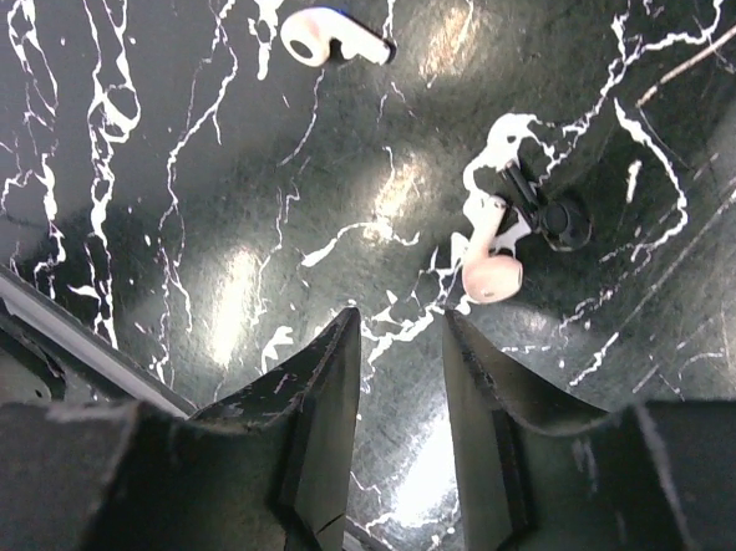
end effector to the white earbud @ <311, 27> axial ... 2in
the white earbud @ <311, 27> lateral side ... left
